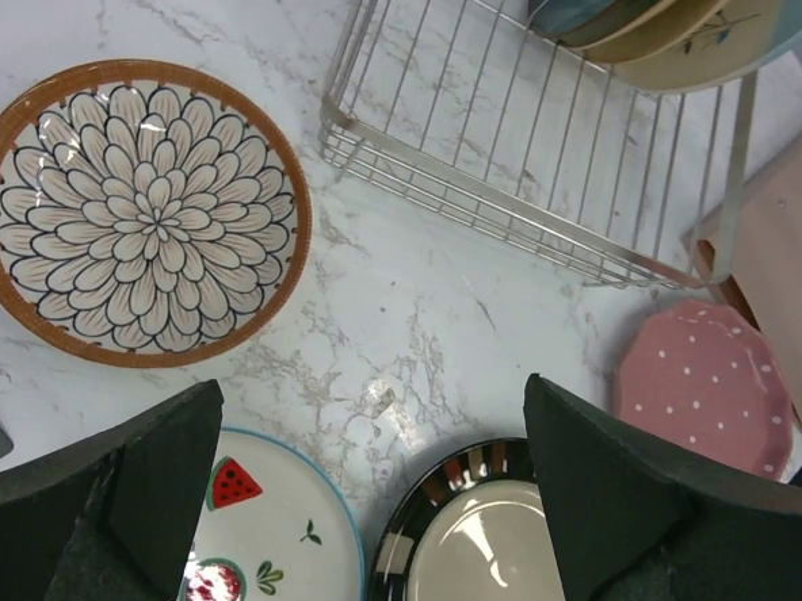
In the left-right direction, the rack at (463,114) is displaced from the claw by 7.8 cm right.
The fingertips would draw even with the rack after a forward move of 35.2 cm.
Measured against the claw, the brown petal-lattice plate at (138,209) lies left.
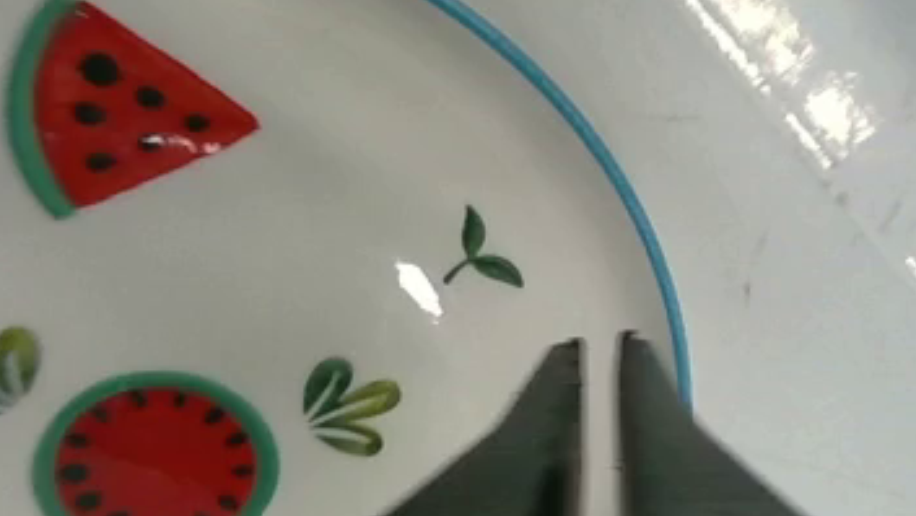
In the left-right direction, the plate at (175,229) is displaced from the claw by 7.4 cm left.
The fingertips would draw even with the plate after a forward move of 3.4 cm.
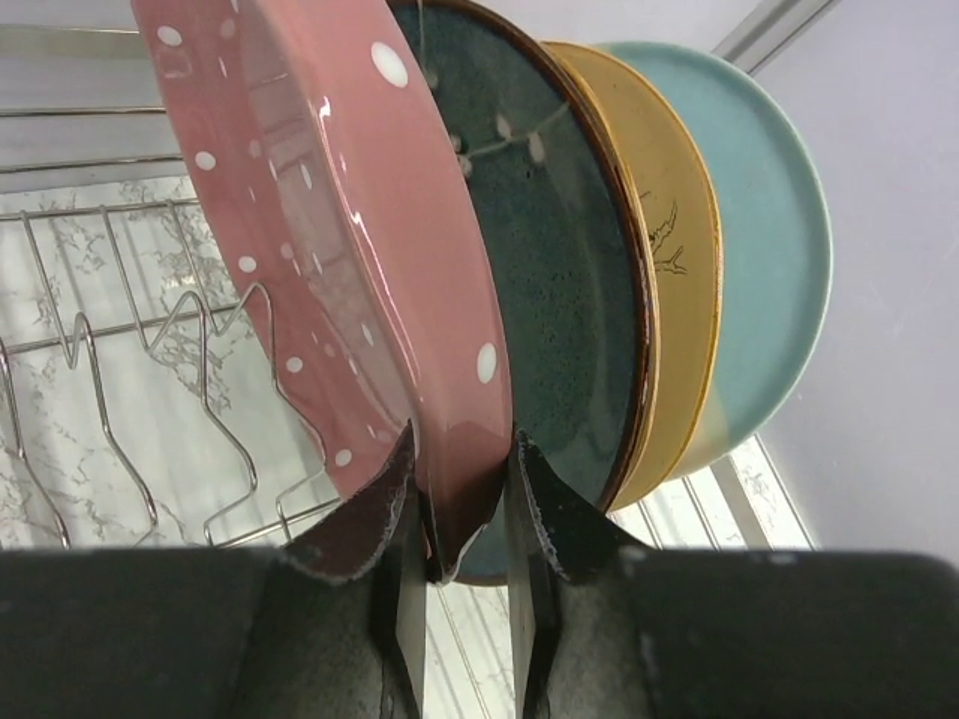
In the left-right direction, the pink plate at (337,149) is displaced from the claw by 2.1 cm left.
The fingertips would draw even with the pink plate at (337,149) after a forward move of 1.0 cm.
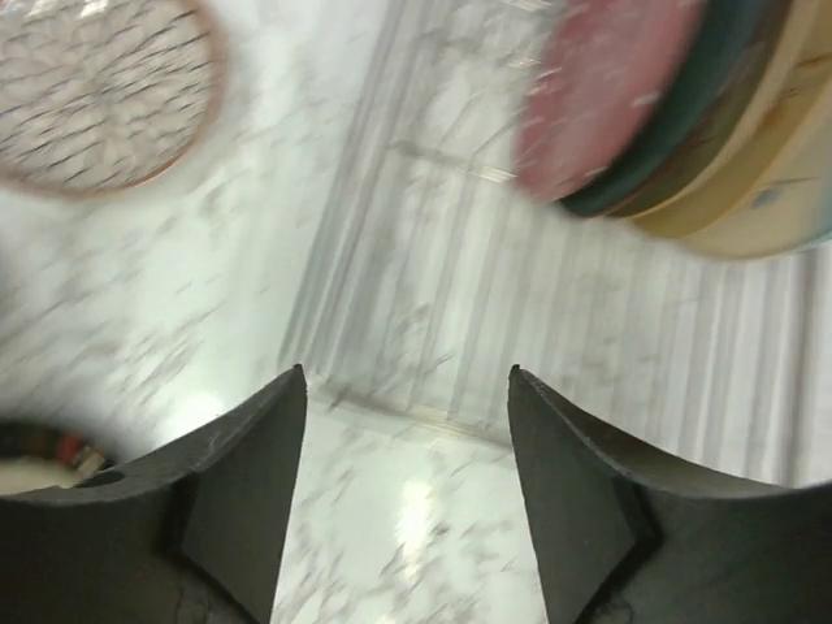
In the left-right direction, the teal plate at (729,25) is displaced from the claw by 15.8 cm right.
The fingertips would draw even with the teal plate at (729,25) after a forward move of 18.5 cm.
